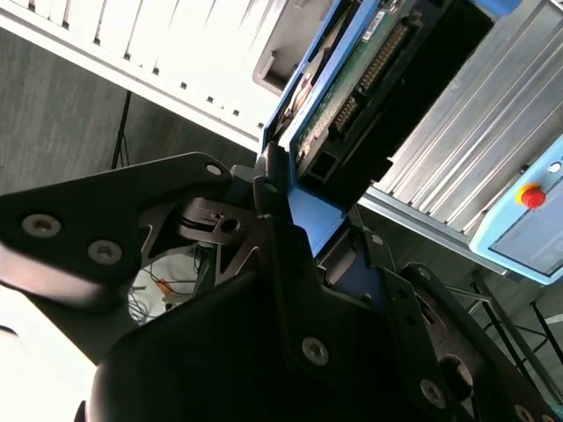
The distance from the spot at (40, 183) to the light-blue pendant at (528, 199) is 65.5 in.
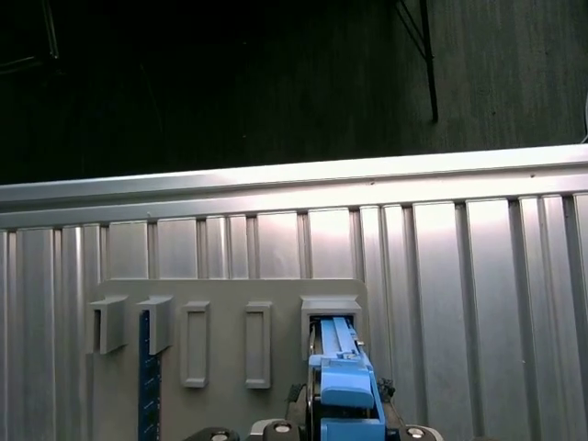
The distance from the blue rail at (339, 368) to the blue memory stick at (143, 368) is 6.9 in.
